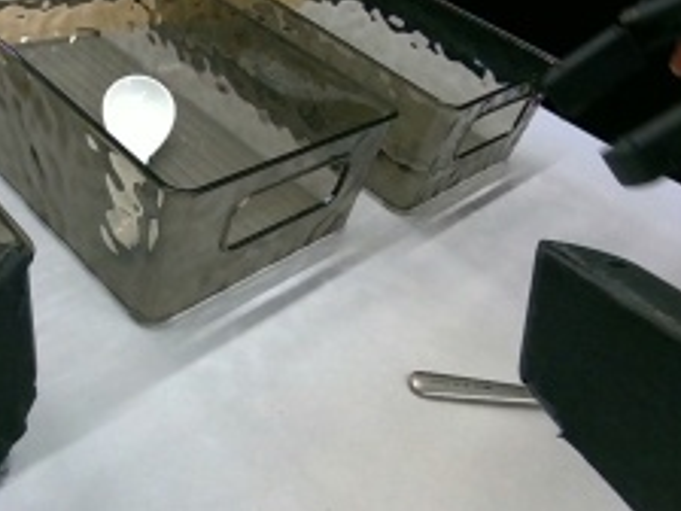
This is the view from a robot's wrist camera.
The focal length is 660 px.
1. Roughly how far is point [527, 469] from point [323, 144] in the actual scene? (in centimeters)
16.3
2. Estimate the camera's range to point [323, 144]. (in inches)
11.5
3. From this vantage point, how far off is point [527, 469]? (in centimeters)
29.8
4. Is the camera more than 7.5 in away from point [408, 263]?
yep
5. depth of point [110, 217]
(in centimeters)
26.2
